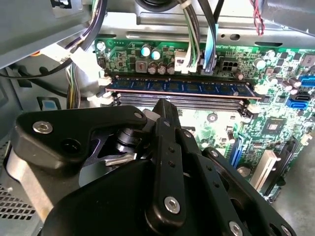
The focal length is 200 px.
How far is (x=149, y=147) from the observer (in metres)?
0.101

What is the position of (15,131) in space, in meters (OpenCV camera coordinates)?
(-0.047, 0.005, 0.064)

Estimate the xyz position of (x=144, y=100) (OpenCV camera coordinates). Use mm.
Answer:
(-13, -18, 209)

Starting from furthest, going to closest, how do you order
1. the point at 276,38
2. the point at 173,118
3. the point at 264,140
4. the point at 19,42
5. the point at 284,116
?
1. the point at 264,140
2. the point at 284,116
3. the point at 276,38
4. the point at 173,118
5. the point at 19,42

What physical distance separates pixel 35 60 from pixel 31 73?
1.7cm

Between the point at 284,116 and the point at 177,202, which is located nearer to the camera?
the point at 177,202

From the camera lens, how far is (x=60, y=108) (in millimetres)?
238

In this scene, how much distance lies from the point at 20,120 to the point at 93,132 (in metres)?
0.026

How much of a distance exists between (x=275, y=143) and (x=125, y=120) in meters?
0.214

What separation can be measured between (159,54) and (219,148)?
0.143m

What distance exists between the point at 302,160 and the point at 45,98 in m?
0.328

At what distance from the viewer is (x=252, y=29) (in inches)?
7.06

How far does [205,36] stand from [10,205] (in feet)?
0.677

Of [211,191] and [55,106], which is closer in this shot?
[211,191]

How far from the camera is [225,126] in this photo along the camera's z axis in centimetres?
22.8

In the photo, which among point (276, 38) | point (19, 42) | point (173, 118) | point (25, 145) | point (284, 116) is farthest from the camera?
point (284, 116)

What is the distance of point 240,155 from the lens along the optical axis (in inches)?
9.35

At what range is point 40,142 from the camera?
63 mm

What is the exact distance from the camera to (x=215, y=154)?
117 mm

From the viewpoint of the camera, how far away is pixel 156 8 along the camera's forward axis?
168 millimetres

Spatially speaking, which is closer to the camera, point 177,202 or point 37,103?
point 177,202

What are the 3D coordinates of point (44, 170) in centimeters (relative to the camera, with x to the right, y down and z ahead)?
(-3.8, 1.8, 6.5)

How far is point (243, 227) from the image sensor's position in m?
0.065
